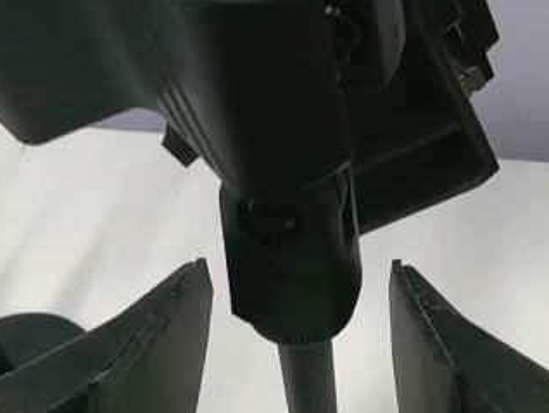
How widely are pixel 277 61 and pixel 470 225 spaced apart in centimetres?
44.0

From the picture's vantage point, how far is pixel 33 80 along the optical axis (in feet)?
0.343

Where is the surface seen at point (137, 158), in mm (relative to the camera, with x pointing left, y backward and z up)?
(117, -590, 42)

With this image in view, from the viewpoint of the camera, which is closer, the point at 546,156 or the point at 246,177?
the point at 246,177

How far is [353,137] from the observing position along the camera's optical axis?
0.575 feet

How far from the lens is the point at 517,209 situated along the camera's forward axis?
1.607ft

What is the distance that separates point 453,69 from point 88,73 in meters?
0.093

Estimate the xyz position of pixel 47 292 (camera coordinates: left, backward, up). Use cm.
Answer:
(15.6, -47.9, -5.9)

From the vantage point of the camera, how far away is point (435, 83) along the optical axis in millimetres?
165

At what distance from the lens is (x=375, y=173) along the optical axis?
0.620 feet

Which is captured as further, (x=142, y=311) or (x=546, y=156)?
(x=546, y=156)

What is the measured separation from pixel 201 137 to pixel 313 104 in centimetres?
1.7

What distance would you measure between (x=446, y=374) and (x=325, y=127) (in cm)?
3.6

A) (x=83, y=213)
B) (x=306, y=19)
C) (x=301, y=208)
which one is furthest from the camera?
(x=83, y=213)

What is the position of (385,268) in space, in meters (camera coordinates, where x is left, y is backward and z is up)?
(-0.077, -0.461, -0.043)

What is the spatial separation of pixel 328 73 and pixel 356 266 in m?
0.056

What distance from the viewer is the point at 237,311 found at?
0.124 meters

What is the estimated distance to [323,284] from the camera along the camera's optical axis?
11.4 cm

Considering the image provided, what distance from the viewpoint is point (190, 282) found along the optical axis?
134mm

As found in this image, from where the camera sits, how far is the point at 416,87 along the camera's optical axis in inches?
6.67

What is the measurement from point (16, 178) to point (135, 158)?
10.0cm

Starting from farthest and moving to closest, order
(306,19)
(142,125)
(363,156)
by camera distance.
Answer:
(142,125)
(363,156)
(306,19)

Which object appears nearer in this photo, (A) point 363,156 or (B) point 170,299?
(B) point 170,299
